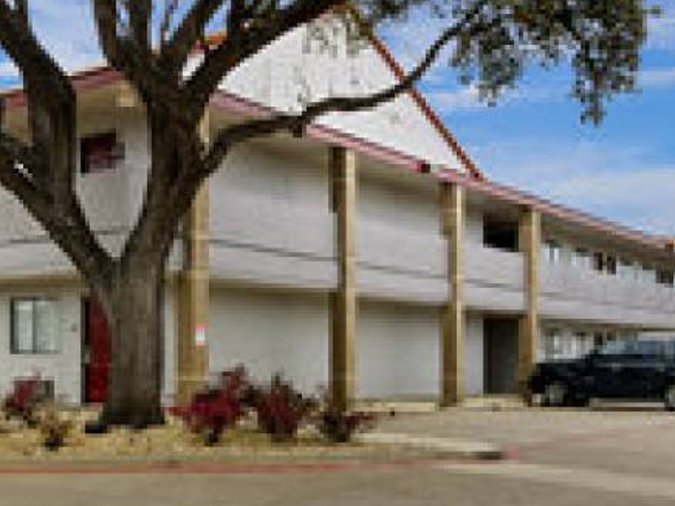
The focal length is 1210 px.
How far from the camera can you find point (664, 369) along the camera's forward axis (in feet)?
105

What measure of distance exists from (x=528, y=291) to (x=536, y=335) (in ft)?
4.60

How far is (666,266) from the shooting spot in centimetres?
6053

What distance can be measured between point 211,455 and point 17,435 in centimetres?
350

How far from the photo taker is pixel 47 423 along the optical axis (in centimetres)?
1597

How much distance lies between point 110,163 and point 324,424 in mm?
10086

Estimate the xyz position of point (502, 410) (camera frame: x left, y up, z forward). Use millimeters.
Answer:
(-3969, -3847, 30650)

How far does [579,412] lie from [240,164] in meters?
10.6

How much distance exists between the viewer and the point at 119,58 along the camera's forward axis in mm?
17235

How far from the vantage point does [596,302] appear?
1749 inches

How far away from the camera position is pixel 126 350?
17.7m

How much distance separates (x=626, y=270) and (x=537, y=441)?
34639 mm

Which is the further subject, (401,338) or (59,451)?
(401,338)

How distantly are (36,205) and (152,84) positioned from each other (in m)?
2.70

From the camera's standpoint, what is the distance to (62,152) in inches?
719

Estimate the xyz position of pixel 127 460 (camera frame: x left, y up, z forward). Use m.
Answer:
(2.62, -2.60, 15.05)

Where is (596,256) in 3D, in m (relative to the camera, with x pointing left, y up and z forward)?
(-10.48, -0.09, 51.44)

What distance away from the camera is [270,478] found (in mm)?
14327

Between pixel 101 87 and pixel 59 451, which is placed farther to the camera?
pixel 101 87

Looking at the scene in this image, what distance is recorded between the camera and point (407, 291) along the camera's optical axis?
103ft

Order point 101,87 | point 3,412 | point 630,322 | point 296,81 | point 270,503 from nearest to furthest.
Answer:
1. point 270,503
2. point 3,412
3. point 101,87
4. point 296,81
5. point 630,322

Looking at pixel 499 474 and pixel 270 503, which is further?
pixel 499 474

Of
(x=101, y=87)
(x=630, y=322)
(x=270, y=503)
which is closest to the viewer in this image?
(x=270, y=503)
